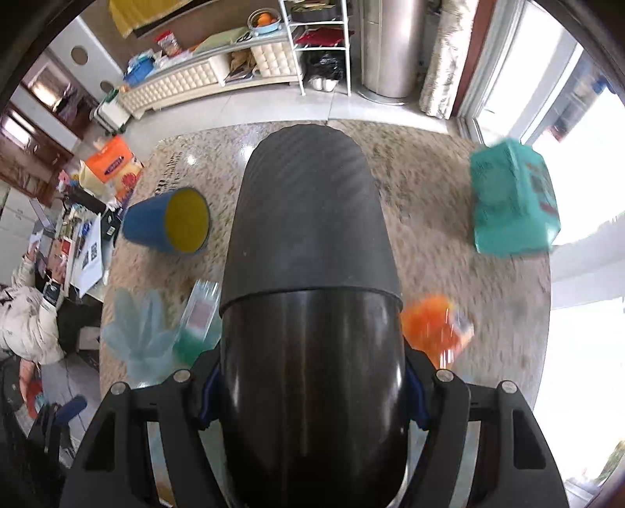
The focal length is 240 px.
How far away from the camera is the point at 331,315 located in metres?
0.070

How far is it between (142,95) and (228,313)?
2504 mm

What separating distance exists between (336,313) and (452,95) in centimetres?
154.9

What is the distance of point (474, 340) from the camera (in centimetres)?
21.2

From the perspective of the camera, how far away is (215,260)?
271 millimetres

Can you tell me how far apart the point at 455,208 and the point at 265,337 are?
10.72 inches

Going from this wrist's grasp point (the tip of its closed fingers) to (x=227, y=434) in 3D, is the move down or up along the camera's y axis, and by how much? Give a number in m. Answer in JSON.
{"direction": "down", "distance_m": 0.022}

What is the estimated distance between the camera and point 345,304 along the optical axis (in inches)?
2.83

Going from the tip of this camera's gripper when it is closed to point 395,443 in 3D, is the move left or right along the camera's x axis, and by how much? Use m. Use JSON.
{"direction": "right", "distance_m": 0.025}

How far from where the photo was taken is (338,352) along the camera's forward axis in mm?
66

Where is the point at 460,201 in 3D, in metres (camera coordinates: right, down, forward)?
(0.180, -0.077, 0.250)

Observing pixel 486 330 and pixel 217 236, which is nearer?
pixel 486 330

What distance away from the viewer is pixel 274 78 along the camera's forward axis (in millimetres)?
1290

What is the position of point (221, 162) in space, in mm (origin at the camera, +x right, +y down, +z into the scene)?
(-136, -149, 309)

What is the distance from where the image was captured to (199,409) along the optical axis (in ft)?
0.202

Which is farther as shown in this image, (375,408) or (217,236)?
(217,236)

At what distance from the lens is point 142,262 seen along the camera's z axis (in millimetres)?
288

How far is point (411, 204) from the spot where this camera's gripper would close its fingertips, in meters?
0.199

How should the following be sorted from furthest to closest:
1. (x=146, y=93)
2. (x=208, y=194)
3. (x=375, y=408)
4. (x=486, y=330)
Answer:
1. (x=146, y=93)
2. (x=208, y=194)
3. (x=486, y=330)
4. (x=375, y=408)

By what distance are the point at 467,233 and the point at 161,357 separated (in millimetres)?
412

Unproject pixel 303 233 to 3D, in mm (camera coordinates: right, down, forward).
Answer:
(-4, -10, 82)

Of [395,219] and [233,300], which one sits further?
[395,219]

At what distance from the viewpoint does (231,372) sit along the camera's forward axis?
71 millimetres

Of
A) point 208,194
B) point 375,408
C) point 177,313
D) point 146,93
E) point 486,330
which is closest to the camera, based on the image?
point 375,408

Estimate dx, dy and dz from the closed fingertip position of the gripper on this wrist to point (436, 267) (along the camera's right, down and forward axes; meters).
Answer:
(0.131, -0.034, 0.107)

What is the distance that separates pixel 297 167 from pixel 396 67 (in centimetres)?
147.8

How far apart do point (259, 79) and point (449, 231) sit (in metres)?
1.758
